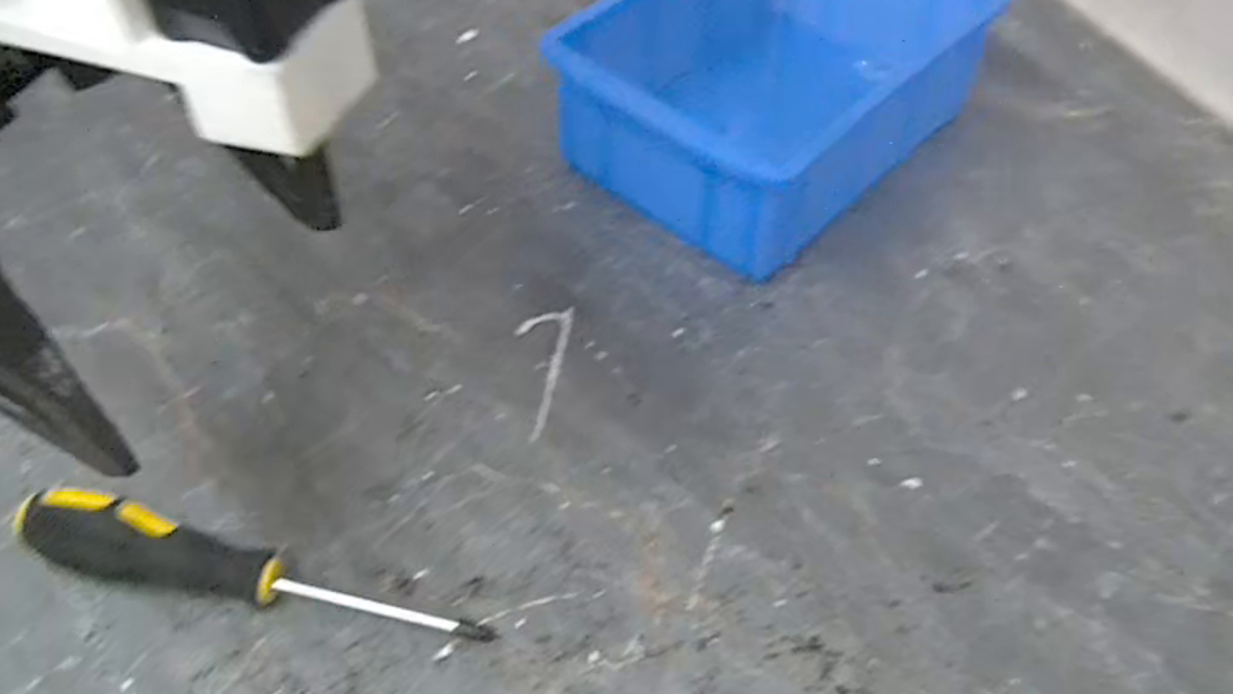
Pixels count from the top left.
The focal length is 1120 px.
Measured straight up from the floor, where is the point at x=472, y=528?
0 cm
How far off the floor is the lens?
32 cm
